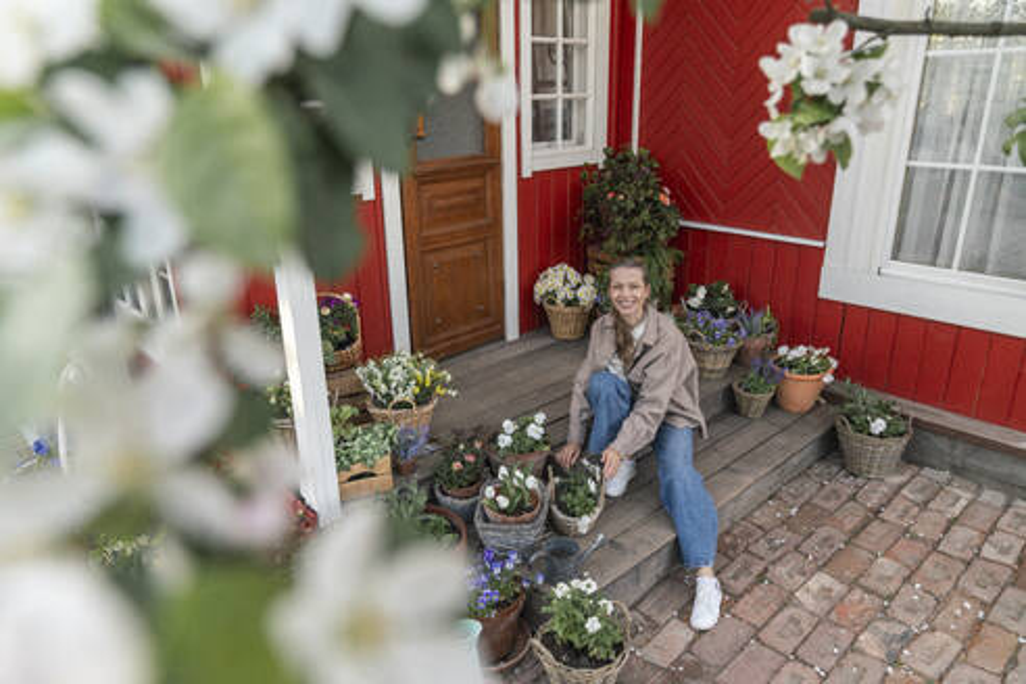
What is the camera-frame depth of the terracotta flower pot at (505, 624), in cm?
233.2
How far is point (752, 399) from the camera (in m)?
3.71
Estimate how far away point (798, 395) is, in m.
3.74
